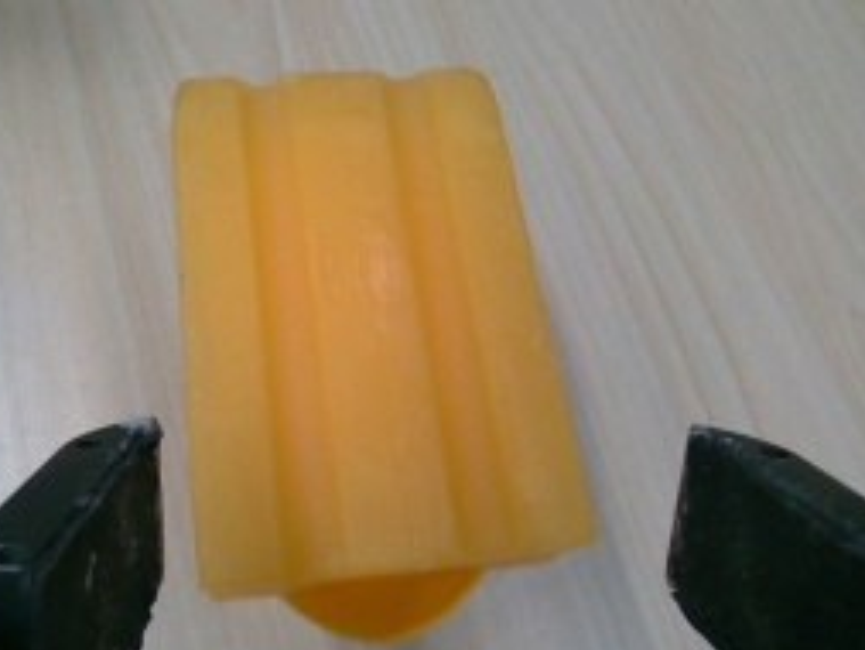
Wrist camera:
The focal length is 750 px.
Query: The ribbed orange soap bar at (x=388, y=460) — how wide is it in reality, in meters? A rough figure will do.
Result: Something like 0.07 m.
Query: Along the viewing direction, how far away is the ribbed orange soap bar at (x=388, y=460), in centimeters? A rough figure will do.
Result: The ribbed orange soap bar at (x=388, y=460) sits about 13 cm away.
